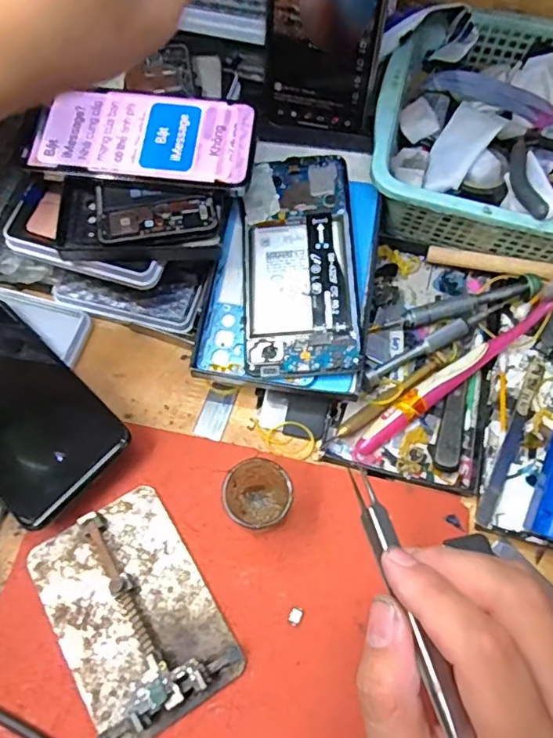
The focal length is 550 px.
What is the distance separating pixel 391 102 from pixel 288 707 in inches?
14.75

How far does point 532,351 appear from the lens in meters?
0.381

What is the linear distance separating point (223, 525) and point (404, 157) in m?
0.278

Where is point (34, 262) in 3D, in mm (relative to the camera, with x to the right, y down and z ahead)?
(-161, -71, 366)

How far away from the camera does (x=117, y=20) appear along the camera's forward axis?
0.178 meters

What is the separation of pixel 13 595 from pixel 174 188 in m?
0.253

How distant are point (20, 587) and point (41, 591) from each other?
0.013m

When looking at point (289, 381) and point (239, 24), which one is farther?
point (239, 24)

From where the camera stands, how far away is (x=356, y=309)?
13.27 inches

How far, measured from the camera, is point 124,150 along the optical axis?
1.105 feet

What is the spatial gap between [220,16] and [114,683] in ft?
1.349

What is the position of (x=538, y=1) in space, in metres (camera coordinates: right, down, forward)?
(0.189, -0.265, 0.396)

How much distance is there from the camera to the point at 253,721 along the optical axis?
28.7cm

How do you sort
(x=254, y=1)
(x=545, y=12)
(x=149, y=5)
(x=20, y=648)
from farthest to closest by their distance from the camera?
1. (x=545, y=12)
2. (x=254, y=1)
3. (x=20, y=648)
4. (x=149, y=5)

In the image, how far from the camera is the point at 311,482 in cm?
33.9

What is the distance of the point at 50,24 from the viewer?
0.167m

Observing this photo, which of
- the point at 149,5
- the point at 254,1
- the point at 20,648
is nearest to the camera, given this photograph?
the point at 149,5

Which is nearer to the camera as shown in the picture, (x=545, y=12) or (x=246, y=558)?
(x=246, y=558)

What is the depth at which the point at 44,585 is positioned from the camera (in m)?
0.309

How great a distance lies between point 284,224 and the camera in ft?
1.185

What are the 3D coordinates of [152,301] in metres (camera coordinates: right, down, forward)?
(-0.086, -0.047, 0.379)

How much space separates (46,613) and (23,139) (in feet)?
0.927

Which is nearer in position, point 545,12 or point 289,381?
point 289,381
